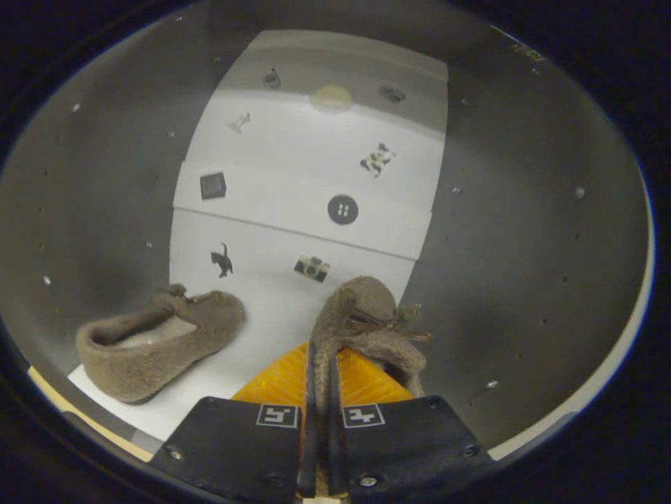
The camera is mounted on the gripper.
the point at (x=284, y=182) depth value: 25 centimeters.
the point at (x=254, y=218) range from camera: 26 centimeters.
the point at (x=393, y=163) camera distance: 26 centimeters.
the point at (x=277, y=133) z-depth: 24 centimeters.
